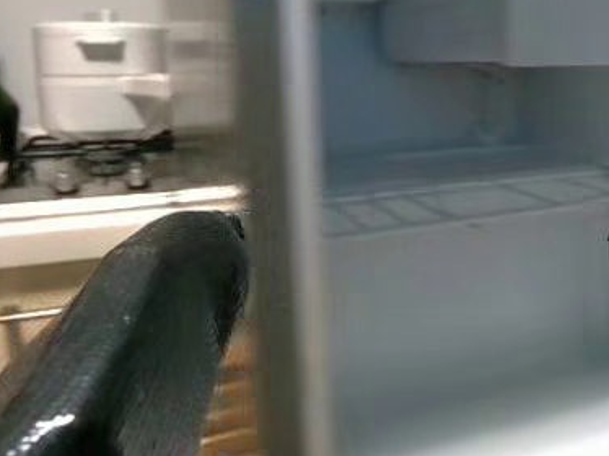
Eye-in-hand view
Which one is closer to the lens, the spot at pixel column 251, row 21 or the spot at pixel column 416, row 191, in this image? Reply in plain English.
Should be the spot at pixel column 251, row 21.
Which is at less depth: the spot at pixel column 295, row 36 or the spot at pixel column 292, row 383? Reply in plain English.
Pretty sure it's the spot at pixel column 295, row 36.
Can you tell me whether the spot at pixel column 43, row 186 or the spot at pixel column 551, row 51 is closer to the camera? Reply in plain English.
The spot at pixel column 551, row 51.
What's the camera's distance to the spot at pixel column 403, row 188? Reply in plain English.
Around 52.4 centimetres.
How far are the spot at pixel column 295, row 36 and the spot at pixel column 551, row 51 from each other? Reply in plain English.
It's about 22.8 centimetres.
